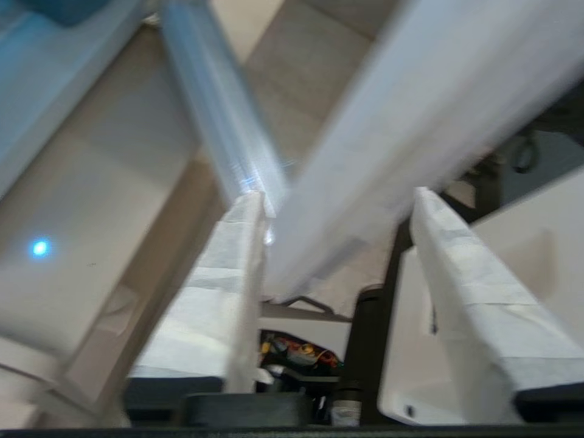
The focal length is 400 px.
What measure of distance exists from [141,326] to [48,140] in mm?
514

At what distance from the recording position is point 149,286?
0.843 m

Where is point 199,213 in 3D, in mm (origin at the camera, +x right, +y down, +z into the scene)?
(-222, -14, 958)

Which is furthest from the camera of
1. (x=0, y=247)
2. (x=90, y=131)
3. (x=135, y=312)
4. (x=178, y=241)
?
(x=178, y=241)

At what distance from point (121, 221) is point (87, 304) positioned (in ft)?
0.272

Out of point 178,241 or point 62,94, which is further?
point 178,241

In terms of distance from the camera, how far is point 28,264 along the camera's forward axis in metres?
0.332

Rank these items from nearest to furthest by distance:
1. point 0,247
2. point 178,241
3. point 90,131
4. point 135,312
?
point 0,247, point 90,131, point 135,312, point 178,241

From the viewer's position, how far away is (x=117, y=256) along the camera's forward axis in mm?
361

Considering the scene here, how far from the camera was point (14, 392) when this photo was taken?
0.882 feet

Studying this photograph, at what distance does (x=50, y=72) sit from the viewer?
0.370 metres

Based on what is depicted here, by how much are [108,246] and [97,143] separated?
0.116m

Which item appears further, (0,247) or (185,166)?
(185,166)

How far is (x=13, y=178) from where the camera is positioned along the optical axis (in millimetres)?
329

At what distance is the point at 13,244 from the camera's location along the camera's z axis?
1.102ft

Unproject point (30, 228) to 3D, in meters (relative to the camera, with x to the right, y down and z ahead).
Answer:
(-0.226, 0.008, 0.346)

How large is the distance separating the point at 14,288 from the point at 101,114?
19.8 cm

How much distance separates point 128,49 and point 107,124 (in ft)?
0.385

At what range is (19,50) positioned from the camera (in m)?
0.368

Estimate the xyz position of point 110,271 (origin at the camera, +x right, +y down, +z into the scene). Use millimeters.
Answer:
(-161, 46, 353)

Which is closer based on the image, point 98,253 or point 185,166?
point 98,253

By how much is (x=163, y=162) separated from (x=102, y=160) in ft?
0.193

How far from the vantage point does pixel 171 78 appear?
486 millimetres
